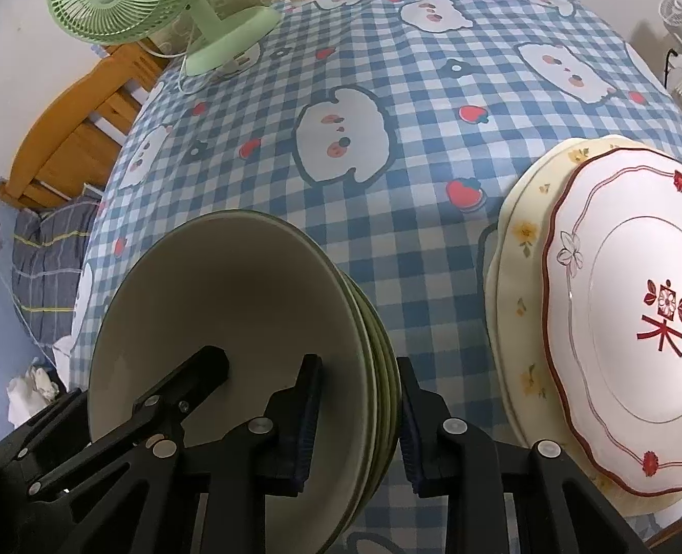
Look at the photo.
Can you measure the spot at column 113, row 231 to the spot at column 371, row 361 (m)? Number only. 0.352
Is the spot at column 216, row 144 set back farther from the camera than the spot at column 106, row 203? No
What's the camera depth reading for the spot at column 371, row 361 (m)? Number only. 0.080
